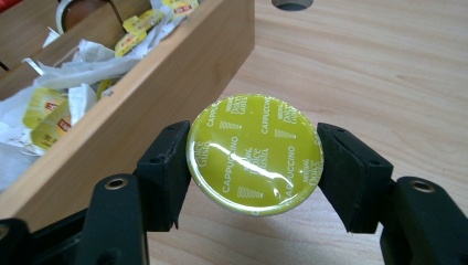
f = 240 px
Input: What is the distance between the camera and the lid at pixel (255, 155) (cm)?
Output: About 8.0cm from the camera.
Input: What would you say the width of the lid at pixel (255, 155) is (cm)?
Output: roughly 4.6cm
